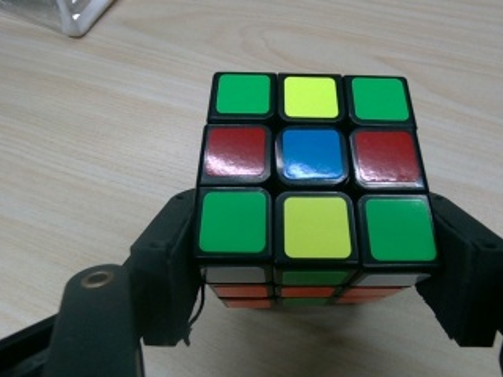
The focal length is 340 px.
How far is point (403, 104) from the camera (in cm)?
9.1
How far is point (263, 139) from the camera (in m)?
0.085
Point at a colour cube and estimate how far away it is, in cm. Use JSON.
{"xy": [315, 233], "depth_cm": 7.4}
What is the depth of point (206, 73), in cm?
19.1
